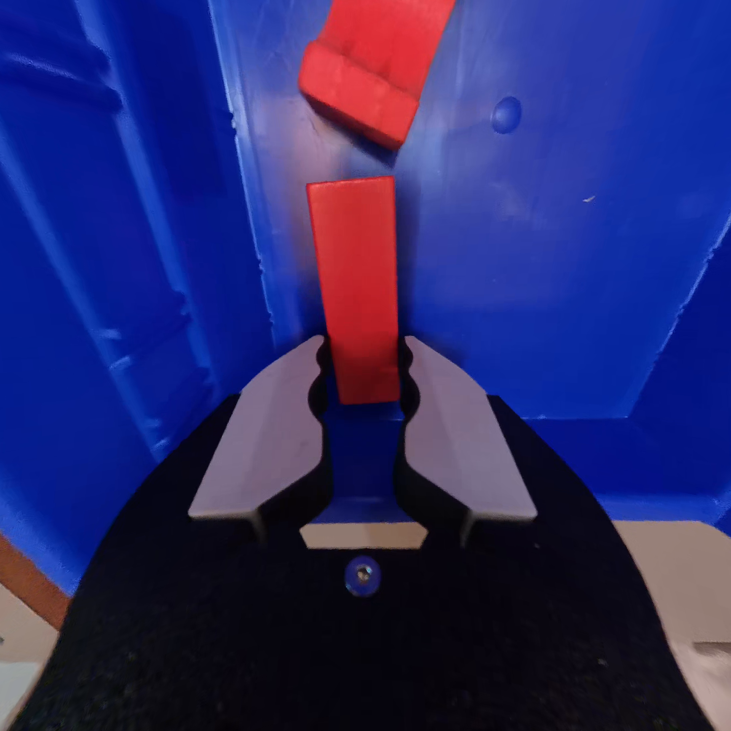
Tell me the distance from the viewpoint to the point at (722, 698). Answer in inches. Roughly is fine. approximately 13 in
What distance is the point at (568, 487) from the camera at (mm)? approximately 67 mm
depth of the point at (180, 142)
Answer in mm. approximately 80 mm
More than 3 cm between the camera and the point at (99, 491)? yep
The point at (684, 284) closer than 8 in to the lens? yep
